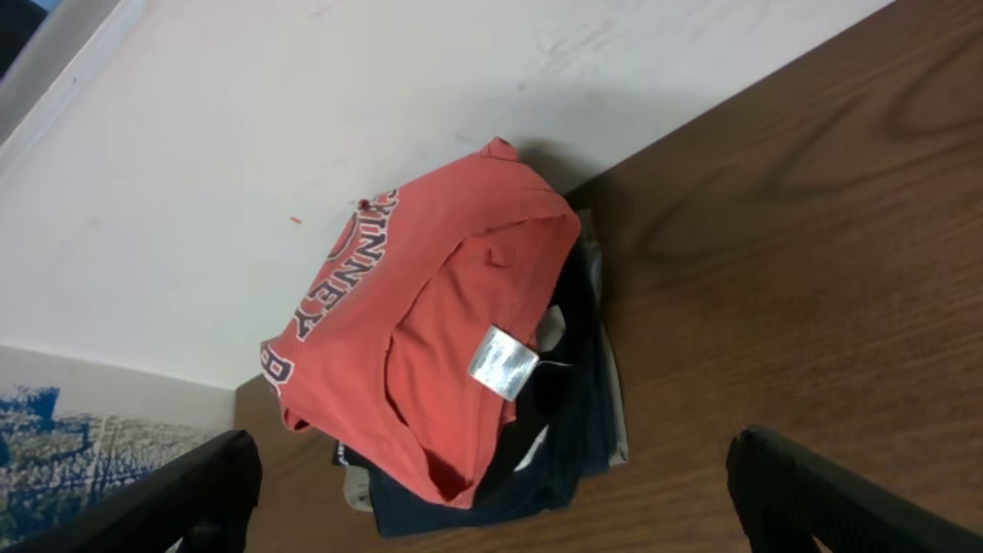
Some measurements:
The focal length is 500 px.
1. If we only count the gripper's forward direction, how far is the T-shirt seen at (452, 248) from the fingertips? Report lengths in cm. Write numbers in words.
twenty-three centimetres
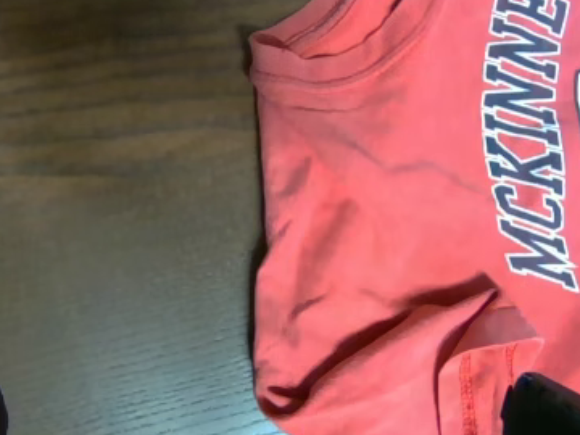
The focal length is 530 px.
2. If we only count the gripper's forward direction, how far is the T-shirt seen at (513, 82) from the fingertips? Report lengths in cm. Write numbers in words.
twenty-two centimetres
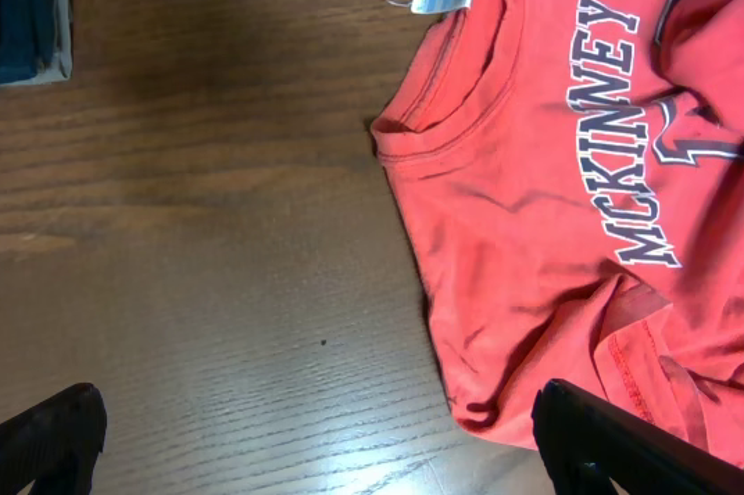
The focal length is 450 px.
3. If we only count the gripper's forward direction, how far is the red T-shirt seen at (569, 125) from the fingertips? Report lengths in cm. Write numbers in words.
twenty-two centimetres
